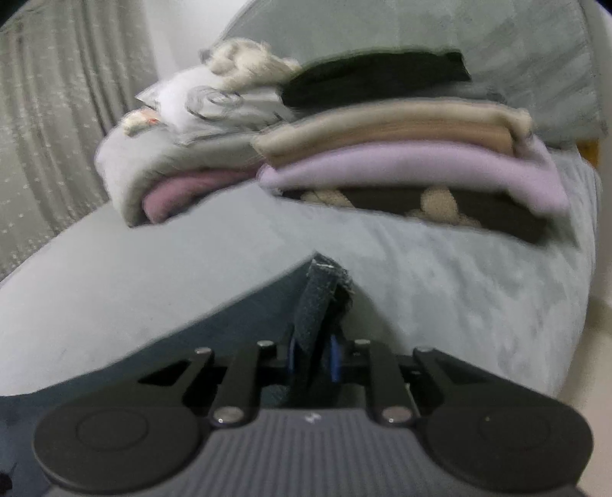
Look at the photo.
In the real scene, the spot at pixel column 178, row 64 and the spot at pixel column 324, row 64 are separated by 100.4 in, point to point.
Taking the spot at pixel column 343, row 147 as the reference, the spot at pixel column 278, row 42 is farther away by 16.2 in.
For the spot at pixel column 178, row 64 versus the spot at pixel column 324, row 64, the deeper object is the spot at pixel column 178, row 64.
